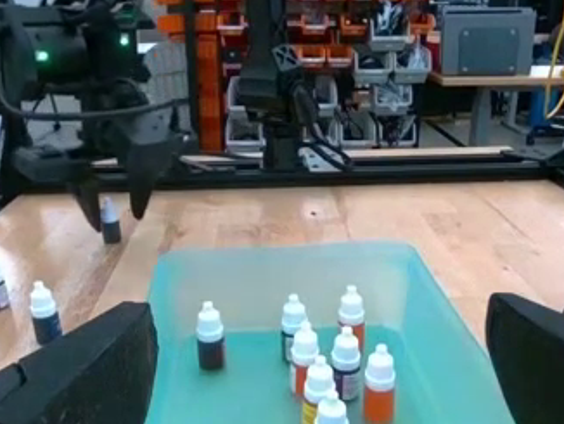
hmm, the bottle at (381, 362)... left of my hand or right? Right.
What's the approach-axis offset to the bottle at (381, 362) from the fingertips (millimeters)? 175 millimeters.
